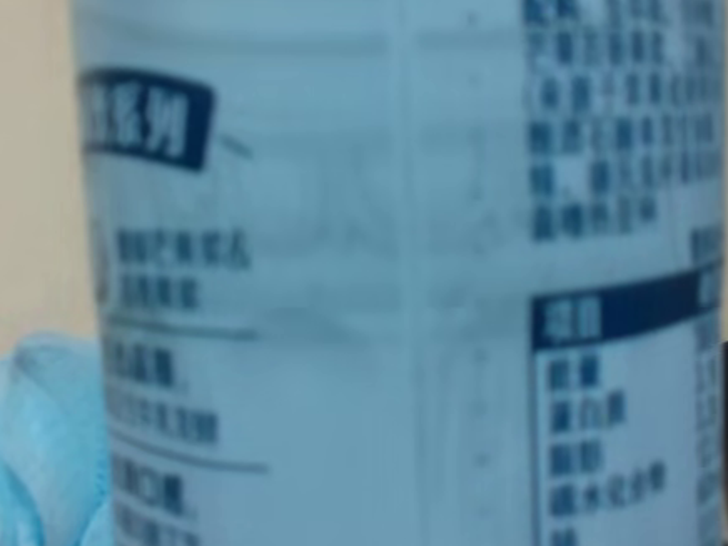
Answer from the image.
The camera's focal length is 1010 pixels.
**79 centimetres — is the spot at pixel [37, 181] closer than that to the camera?**
yes

**am i right that the spot at pixel [75, 219] is further from camera than the spot at pixel [79, 353]**
yes

**what is distance of the spot at pixel [62, 525] to the camera
(Unit: centimeters)**
About 18.5 centimetres from the camera.

